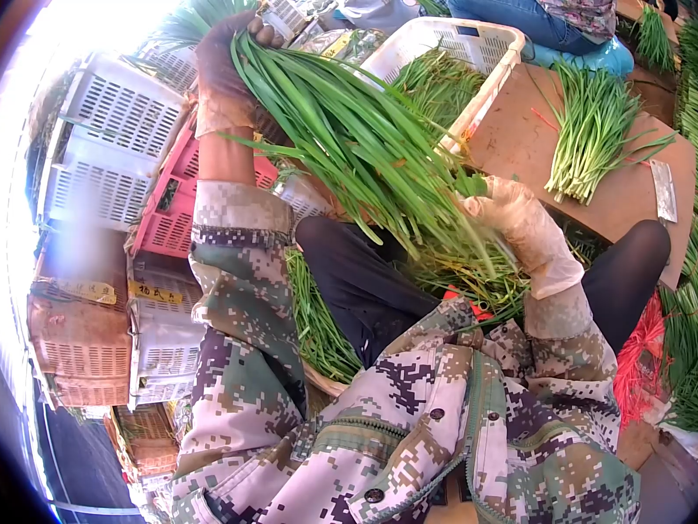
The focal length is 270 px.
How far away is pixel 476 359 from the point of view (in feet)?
0.911

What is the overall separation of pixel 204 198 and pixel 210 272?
74 mm

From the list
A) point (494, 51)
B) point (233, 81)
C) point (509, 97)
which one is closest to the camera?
point (233, 81)

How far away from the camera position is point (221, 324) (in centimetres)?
22.7

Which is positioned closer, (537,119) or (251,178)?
(251,178)

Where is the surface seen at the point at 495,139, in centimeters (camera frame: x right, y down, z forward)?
(34.0, -28.8, 51.5)

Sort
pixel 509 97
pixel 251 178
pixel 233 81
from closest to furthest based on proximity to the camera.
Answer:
pixel 233 81 → pixel 251 178 → pixel 509 97

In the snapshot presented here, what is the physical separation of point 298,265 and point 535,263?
664 millimetres

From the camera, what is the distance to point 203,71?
7.10 inches

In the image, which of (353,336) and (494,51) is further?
(494,51)

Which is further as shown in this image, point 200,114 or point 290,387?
point 290,387

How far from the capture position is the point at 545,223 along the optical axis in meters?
0.216

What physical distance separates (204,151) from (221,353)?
0.633ft

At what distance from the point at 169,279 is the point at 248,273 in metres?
0.776

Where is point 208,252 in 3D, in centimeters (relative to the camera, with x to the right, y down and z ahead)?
(-14.3, -0.9, 24.7)

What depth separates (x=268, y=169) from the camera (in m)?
0.766

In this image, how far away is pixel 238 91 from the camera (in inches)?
8.23

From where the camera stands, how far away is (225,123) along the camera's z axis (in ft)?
0.705

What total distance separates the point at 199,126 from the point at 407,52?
0.919 meters

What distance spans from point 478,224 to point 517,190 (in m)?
0.057

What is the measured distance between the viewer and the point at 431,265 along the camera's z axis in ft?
2.080

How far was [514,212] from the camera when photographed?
224 mm

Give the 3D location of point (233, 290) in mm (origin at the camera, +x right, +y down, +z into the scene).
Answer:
(-117, 29, 253)
